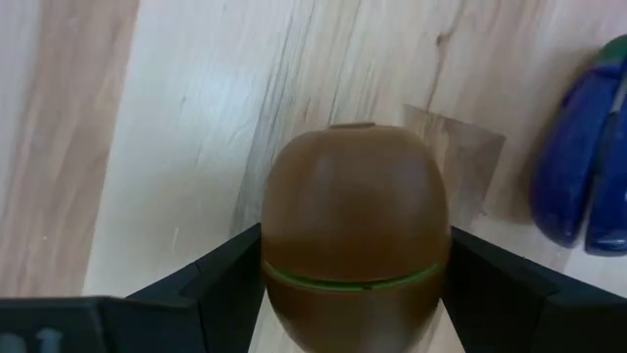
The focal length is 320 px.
- If someone wants the gripper to touch the dark purple fruit at [583, 168], which way, right or left, should they move it in the camera's view?
- right
- One person says the dark purple fruit at [583, 168] is left of the brown fruit at [354, 230] in the camera view; another says right. Which word did the mistaken person use: right or left?
- left
- If paint floods the photo upward from the bottom, does the brown fruit at [354, 230] stay clear of it longer than the dark purple fruit at [583, 168]?
- no
